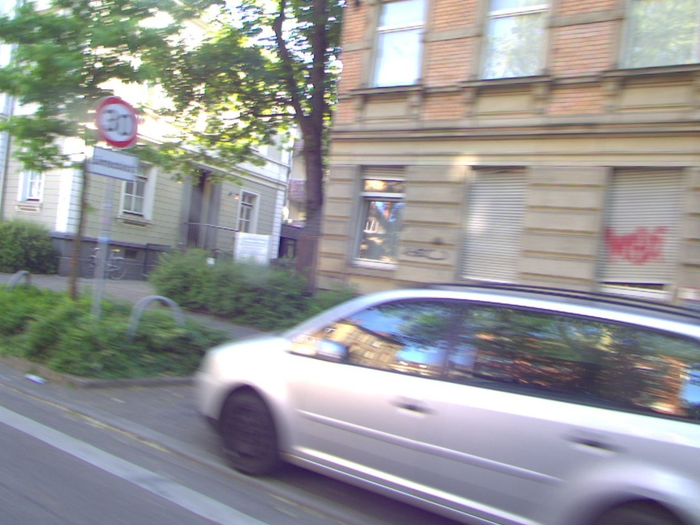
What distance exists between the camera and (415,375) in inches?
205

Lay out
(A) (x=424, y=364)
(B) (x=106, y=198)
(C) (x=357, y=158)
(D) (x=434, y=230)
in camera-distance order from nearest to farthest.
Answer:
1. (A) (x=424, y=364)
2. (D) (x=434, y=230)
3. (C) (x=357, y=158)
4. (B) (x=106, y=198)

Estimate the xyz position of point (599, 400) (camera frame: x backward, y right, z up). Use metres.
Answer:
(-3.15, 1.40, -0.75)

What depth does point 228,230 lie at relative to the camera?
22886 millimetres

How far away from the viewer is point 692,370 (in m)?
3.00

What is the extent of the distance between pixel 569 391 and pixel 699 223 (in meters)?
7.09

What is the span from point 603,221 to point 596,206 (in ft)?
0.87

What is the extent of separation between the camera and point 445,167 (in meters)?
10.8

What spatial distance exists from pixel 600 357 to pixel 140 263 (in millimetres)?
18086

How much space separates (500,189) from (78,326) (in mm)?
7619

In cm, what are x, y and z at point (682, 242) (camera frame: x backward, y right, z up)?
(-889, 520, 30)

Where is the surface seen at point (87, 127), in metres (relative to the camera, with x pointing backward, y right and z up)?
(-7.52, -3.67, 1.81)

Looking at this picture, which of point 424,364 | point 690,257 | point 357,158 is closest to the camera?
point 424,364

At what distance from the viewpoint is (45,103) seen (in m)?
8.00

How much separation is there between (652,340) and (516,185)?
7.55m

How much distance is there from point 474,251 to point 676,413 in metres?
7.81

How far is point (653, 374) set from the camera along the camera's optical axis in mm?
3136

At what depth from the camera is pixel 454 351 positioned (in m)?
3.45

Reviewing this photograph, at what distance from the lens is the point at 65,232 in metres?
16.3

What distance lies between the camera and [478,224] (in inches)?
420

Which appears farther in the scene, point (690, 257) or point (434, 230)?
point (434, 230)

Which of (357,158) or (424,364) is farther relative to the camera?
(357,158)

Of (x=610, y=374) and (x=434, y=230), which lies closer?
(x=610, y=374)
